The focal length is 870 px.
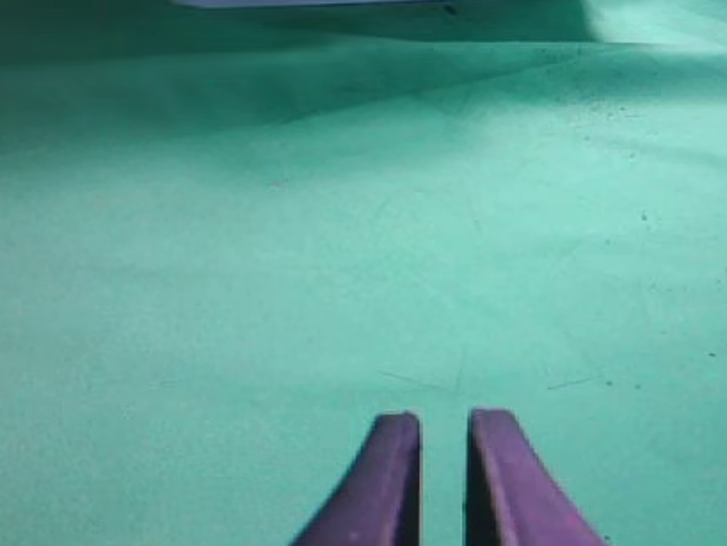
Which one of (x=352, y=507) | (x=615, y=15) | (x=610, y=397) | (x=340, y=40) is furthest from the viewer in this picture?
(x=615, y=15)

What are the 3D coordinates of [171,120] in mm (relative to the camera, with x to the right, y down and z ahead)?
(-94, -75, 439)

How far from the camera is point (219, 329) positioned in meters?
0.335

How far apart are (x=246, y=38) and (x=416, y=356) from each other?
270 mm

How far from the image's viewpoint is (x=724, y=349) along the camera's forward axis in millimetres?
379

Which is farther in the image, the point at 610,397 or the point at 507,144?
the point at 507,144

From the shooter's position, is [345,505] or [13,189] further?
[13,189]

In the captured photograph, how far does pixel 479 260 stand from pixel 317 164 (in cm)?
9.7

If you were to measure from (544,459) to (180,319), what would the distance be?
14.4cm

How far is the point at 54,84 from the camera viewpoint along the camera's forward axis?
17.38 inches

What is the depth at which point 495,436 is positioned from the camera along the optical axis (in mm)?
108

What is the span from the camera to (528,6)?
663mm

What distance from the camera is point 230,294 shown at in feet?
1.152

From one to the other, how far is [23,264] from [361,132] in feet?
0.625

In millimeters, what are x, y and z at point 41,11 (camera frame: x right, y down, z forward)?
(-177, -145, 499)

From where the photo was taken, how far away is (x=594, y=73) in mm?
569

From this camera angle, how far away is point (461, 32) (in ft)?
1.962

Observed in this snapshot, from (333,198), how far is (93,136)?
0.371 ft

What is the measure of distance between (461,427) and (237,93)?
240mm

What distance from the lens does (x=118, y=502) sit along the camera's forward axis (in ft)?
0.892

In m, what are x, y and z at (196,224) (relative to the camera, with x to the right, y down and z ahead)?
(-0.071, -0.021, 0.380)

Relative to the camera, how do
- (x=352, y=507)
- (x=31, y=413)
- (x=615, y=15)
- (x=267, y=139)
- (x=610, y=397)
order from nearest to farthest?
1. (x=352, y=507)
2. (x=31, y=413)
3. (x=610, y=397)
4. (x=267, y=139)
5. (x=615, y=15)

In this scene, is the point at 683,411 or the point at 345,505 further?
the point at 683,411
